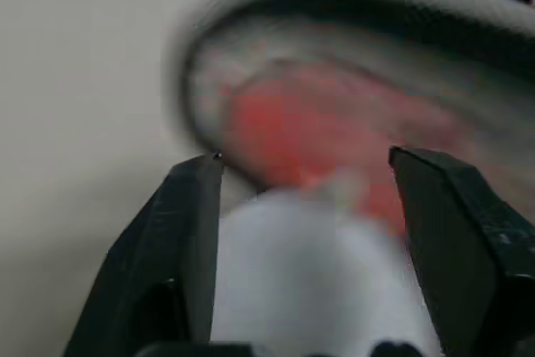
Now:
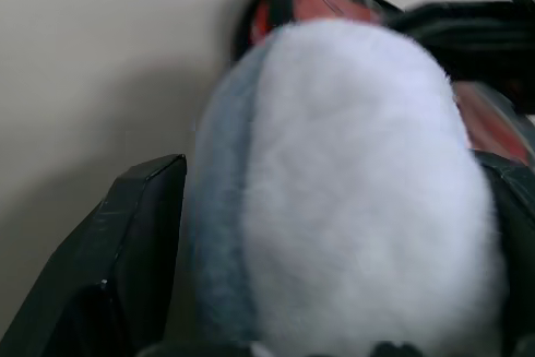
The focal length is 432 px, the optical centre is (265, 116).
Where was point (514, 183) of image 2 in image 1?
on the gripper
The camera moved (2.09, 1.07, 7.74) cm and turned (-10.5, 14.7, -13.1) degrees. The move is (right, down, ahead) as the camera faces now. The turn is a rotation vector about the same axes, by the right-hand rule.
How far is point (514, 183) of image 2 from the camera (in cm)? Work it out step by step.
In image 1: it moves with the camera, so can't triangulate
Depth by eye: about 7.6 cm
